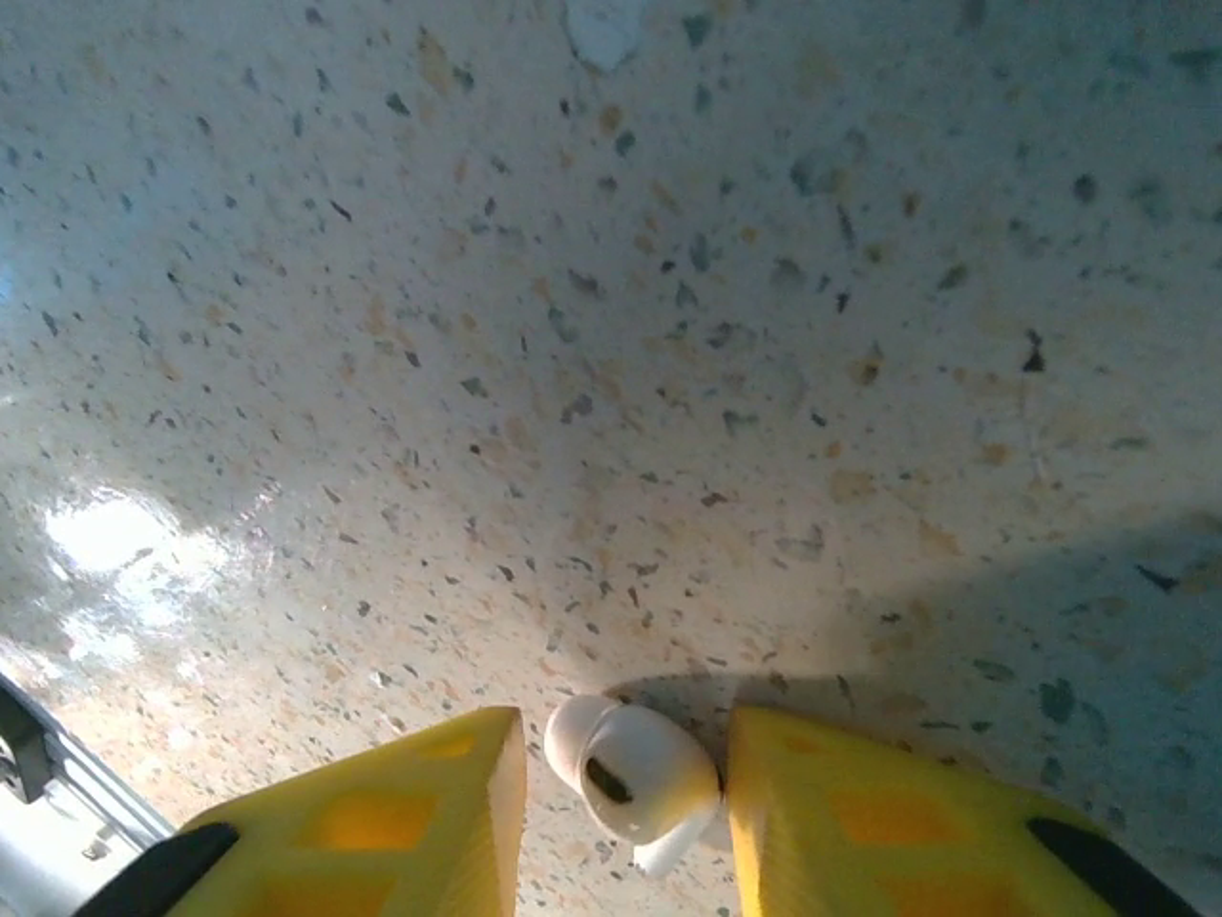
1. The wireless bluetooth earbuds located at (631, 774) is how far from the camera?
About 9 cm.
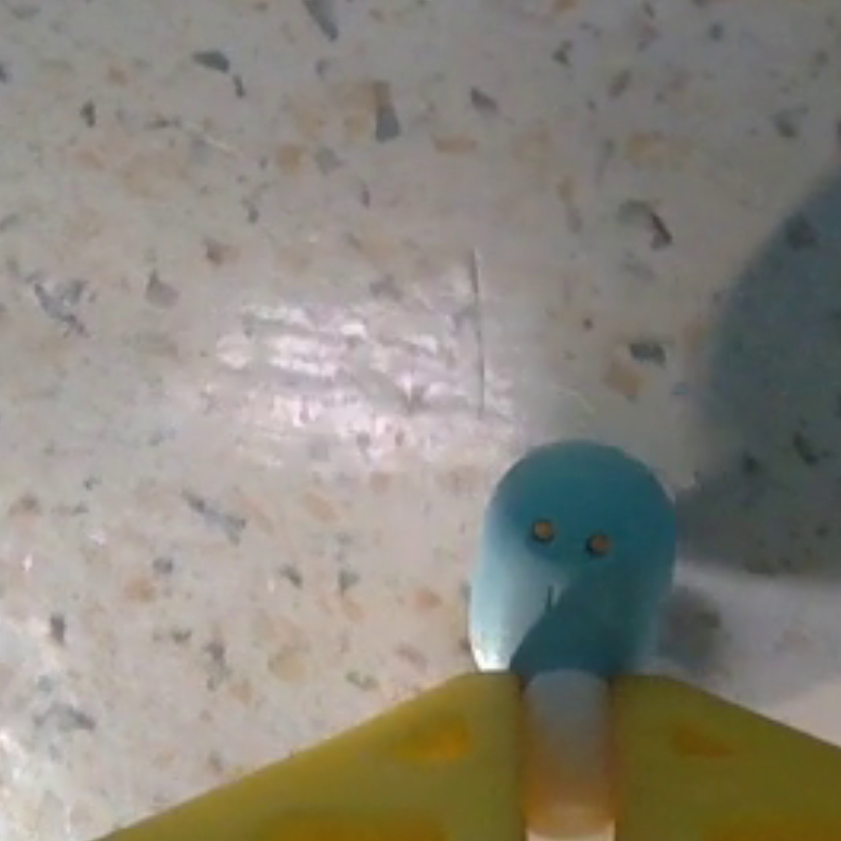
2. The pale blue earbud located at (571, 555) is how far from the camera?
About 9 cm.
